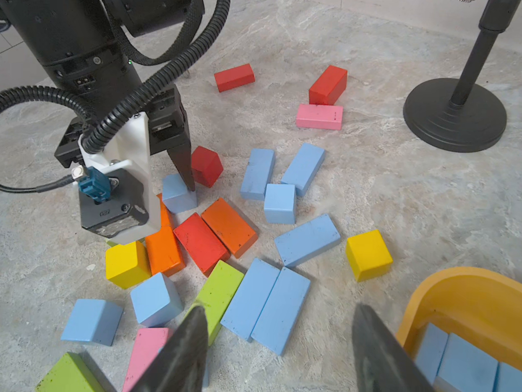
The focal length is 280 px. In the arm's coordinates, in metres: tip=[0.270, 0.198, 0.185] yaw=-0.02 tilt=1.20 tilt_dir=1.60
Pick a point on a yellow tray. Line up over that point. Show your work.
Yellow tray: pixel (455, 276)
Where the gripper would land: (306, 382)
Gap right in the picture: about 0.110 m
Gap up in the picture: about 0.048 m
Picture right, in the arm's axes = (cos(yaw), sin(yaw)) = (cos(-0.02), sin(-0.02)) = (1.000, -0.020)
Picture up, in the arm's axes = (-sin(yaw), cos(yaw)) = (0.020, 1.000)
Move = gap right * picture right + gap up * picture up = 0.110 * (1.000, -0.020) + 0.048 * (0.020, 1.000) = (0.111, 0.046) m
Goal = tip + move = (0.270, 0.198) + (0.111, 0.046) = (0.381, 0.244) m
Distance to move = sqrt(0.111^2 + 0.046^2) = 0.120 m
Lined up before moving (within 0.02 m)? 0.120 >= 0.02, so no
